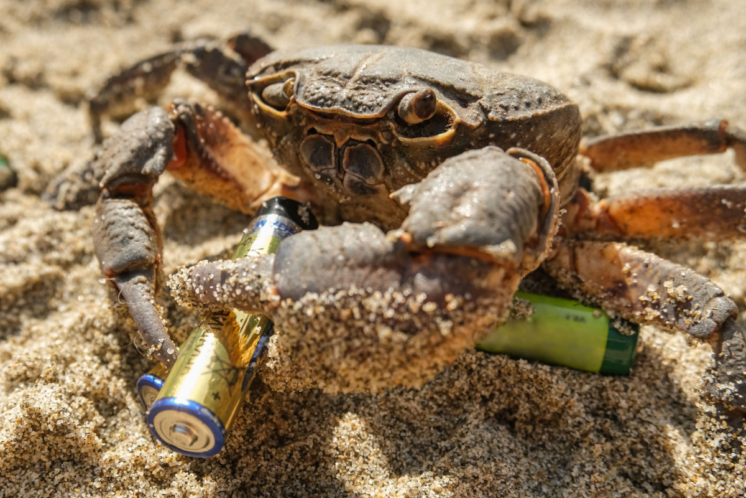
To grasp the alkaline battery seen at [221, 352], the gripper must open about 1.0 cm.
